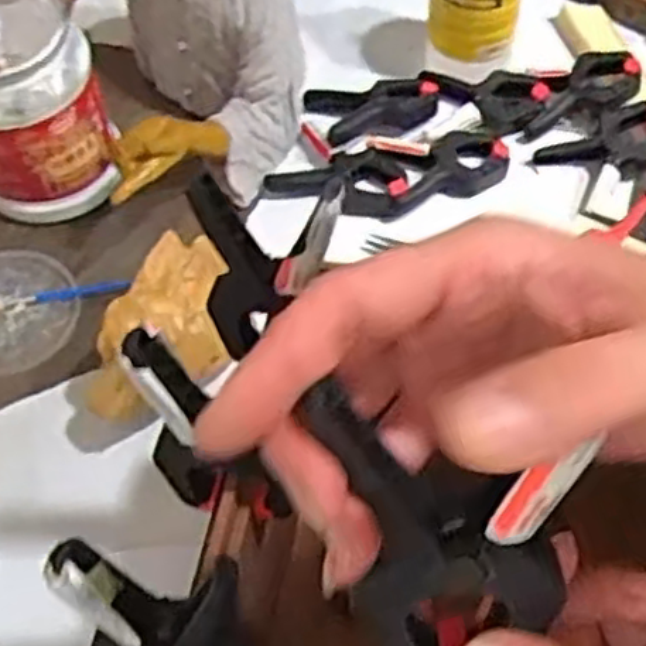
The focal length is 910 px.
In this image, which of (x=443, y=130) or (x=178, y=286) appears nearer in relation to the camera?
(x=178, y=286)

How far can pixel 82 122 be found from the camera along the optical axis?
70.7 cm

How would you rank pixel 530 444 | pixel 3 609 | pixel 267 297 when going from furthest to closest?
pixel 3 609
pixel 267 297
pixel 530 444

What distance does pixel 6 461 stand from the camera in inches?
24.95

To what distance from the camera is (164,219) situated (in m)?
0.75

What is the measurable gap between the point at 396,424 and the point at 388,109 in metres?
0.57

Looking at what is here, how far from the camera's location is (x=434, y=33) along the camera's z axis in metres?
0.78

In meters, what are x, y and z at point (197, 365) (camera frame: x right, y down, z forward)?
(-0.085, 0.030, 0.632)

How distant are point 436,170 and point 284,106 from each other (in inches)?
5.12

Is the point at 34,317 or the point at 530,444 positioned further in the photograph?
the point at 34,317

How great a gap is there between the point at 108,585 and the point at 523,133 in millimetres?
564

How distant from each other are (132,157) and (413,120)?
23.7 cm

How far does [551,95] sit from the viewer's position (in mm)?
757

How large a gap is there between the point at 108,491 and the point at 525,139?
0.43 m

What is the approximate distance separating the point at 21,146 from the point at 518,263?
56.1cm

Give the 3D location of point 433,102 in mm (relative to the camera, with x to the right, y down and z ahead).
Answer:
(93, -183, 775)

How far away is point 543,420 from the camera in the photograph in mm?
176

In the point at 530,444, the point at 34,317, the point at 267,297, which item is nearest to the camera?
the point at 530,444

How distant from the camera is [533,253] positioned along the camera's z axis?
0.21 metres

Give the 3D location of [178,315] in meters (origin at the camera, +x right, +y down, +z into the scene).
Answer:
(-0.095, -0.004, 0.620)

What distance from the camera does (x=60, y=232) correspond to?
29.61 inches

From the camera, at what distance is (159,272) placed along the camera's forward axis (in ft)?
2.10

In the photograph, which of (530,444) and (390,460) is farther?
(390,460)
